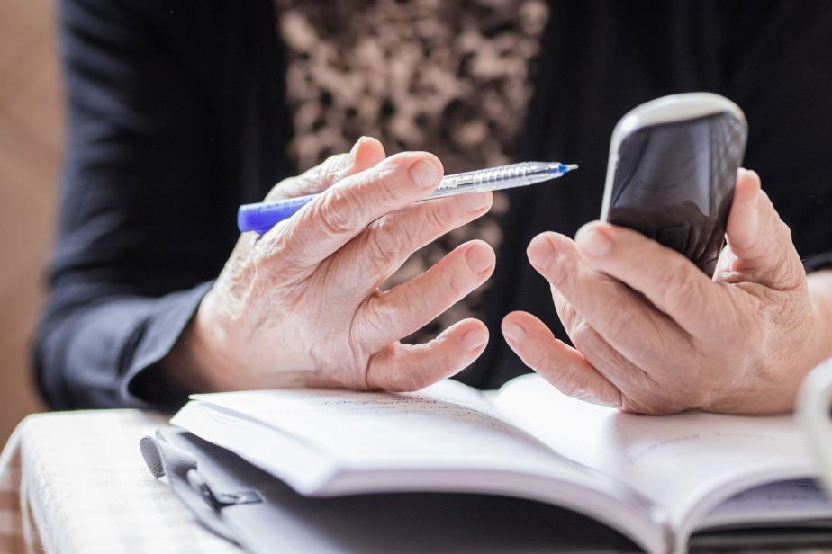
Q1. How far should the jaws open to grab the mobile phone, in m?
A1. 0.049 m.

Q2. Whats the length of the blue ballpoint pen
Answer in m.
A2. 0.146 m.

Q3. For this image, determine the depth of the mobile phone. Answer in m.
A3. 0.644 m.

Q4. What's the 3D distance the blue ballpoint pen @ (445, 188) to the black notebook @ (491, 481), in m?
A4. 0.170 m.

Q5. For the black notebook and the blue ballpoint pen, which is farther from the camera?
A5. The blue ballpoint pen.

